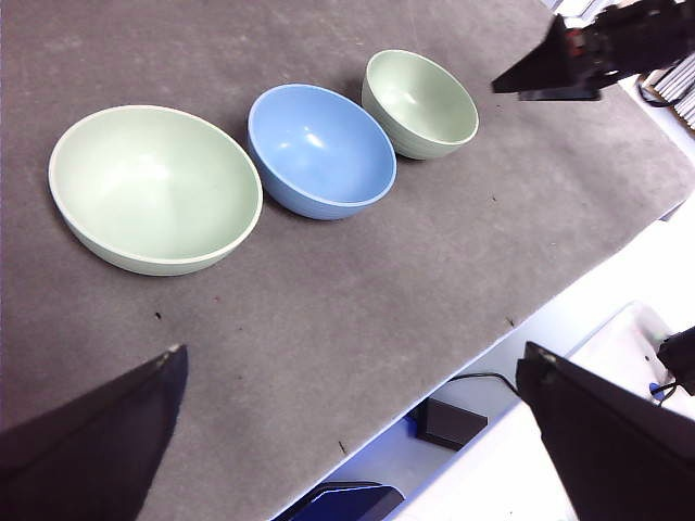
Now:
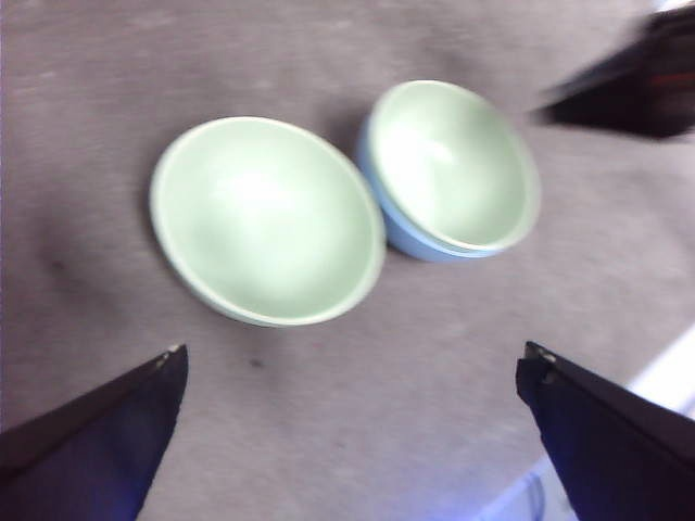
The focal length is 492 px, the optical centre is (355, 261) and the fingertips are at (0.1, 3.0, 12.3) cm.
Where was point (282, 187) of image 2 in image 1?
[178, 167]
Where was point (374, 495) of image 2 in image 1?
[270, 416]
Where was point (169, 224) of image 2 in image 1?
[65, 198]
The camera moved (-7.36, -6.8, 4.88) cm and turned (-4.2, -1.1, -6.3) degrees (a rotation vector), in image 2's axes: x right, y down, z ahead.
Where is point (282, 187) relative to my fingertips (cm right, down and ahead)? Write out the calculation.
Same point in image 1: (178, 167)
Lens distortion: small
Without the rotation = (178, 167) rotated by (4.2, 1.1, 6.3) degrees = (199, 111)
Parallax in x = 199 - 282 = -83 px
Pixels from centre = 199 - 355 = -156 px
Depth = (focal length × move right - pixels from centre × move ahead) / parallax = (492 × (-7.36) - (-156) × 4.88) / (-83) = (-3621.12 - (-761.28)) / (-83) = -2859.84 / (-83) = 34.5 cm
Right of the camera = (x - centre x) × depth / focal length = (282 - 355) × 34.5 / 492 = -5.1 cm
Down from the camera = (y - centre y) × depth / focal length = (187 - 261) × 34.5 / 492 = -5.2 cm
Offset = (right, down, depth) - fingertips = (-5.1, -5.2, 34.5) - (0.1, 3.0, 12.3) = (-5.2, -8.2, 22.2) cm
Between the fingers? no
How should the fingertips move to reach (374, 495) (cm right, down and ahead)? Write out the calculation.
Same point in image 1: (270, 416)
Lens distortion: small
Without the rotation = (270, 416) rotated by (4.2, 1.1, 6.3) degrees = (267, 367)
Parallax in y = 367 - 495 = -128 px
Pixels from centre = 367 - 261 = 106 px
Depth = (focal length × move down - pixels from centre × move ahead) / parallax = (492 × (-6.8) - 106 × 4.88) / (-128) = (-3345.6 - 517.28) / (-128) = -3862.88 / (-128) = 30.2 cm
Right of the camera = (x - centre x) × depth / focal length = (374 - 355) × 30.2 / 492 = 1.2 cm
Down from the camera = (y - centre y) × depth / focal length = (495 - 261) × 30.2 / 492 = 14.4 cm
Offset = (right, down, depth) - fingertips = (1.2, 14.4, 30.2) - (0.1, 3.0, 12.3) = (1.1, 11.4, 17.9) cm
Between the fingers? no
